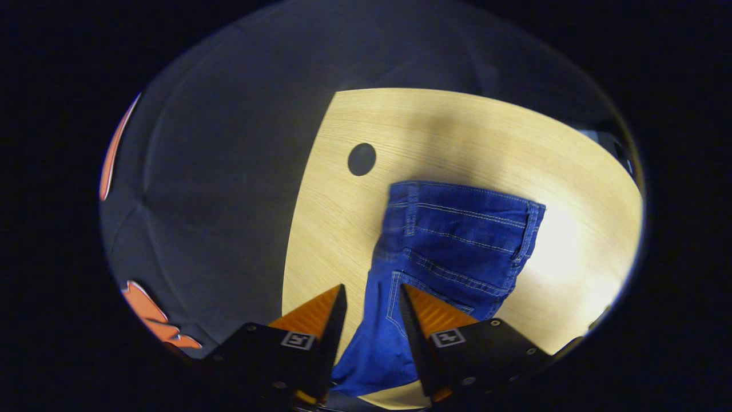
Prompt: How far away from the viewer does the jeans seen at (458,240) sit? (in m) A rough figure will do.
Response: approximately 0.18 m

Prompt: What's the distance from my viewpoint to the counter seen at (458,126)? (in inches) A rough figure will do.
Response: approximately 7 in

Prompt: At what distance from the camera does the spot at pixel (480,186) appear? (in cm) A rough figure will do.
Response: approximately 17 cm

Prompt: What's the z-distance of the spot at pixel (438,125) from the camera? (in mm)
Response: approximately 198 mm

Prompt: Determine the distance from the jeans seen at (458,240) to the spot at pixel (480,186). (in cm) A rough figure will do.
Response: approximately 7 cm

